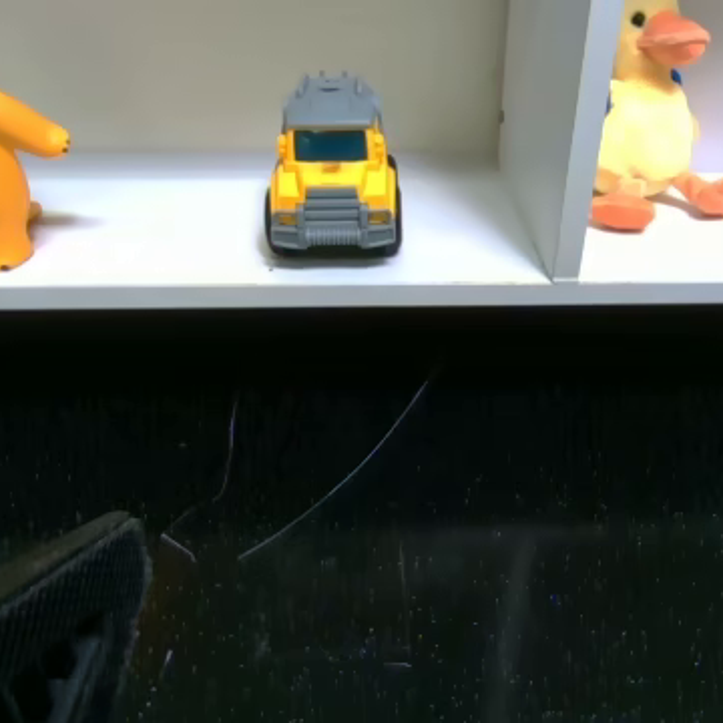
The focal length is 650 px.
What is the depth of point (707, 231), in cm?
33.9
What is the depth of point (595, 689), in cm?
23.7
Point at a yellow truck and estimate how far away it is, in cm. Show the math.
Location: (332, 211)
Edges: (333, 77), (333, 252)
Apparent size = 252 - 77 = 175 px
True size: about 8.3 cm
Depth = focal length * true size / apparent size = 650 * 8.3 / 175 = 30.8 cm
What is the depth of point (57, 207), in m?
0.358
